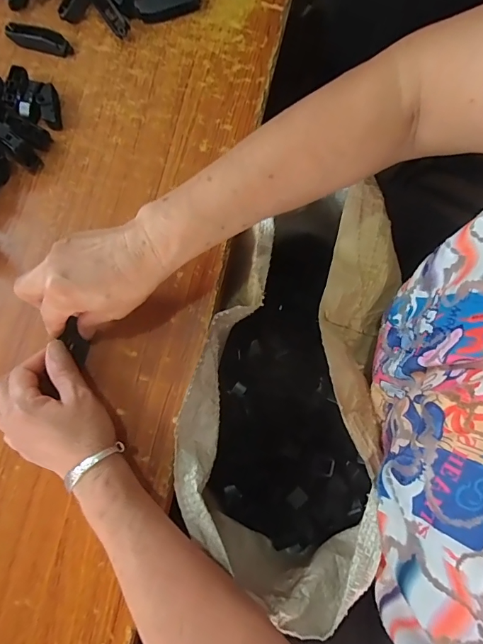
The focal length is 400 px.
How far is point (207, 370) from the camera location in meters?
0.38

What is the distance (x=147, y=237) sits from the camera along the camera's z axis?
1.013 ft

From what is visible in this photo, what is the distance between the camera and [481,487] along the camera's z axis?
220 mm

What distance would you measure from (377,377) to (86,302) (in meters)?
0.24

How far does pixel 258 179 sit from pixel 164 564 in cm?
28.7

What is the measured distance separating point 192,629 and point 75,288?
24.8 centimetres

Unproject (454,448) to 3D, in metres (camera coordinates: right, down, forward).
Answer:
(0.129, 0.077, 0.244)

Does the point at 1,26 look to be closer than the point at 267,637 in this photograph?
No

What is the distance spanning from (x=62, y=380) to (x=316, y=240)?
350mm

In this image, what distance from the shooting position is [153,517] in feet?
1.00

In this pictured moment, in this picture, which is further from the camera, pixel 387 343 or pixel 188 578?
pixel 387 343

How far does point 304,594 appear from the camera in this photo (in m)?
0.34

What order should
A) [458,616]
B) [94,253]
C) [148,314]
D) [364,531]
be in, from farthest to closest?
[148,314]
[364,531]
[94,253]
[458,616]

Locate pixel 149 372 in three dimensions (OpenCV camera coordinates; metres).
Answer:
(-0.090, 0.049, 0.390)

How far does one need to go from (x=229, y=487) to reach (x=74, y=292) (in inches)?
12.27

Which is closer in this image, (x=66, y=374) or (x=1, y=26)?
(x=66, y=374)

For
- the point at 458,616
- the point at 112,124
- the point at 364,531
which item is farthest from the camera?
the point at 112,124

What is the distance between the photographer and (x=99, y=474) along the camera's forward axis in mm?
308

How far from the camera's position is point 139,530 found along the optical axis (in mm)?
294

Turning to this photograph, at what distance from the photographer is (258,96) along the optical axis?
446 mm

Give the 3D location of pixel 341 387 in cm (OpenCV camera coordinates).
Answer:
(9.3, 6.2, 37.5)

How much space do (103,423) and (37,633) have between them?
0.20 metres

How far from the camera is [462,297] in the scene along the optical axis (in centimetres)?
26.4
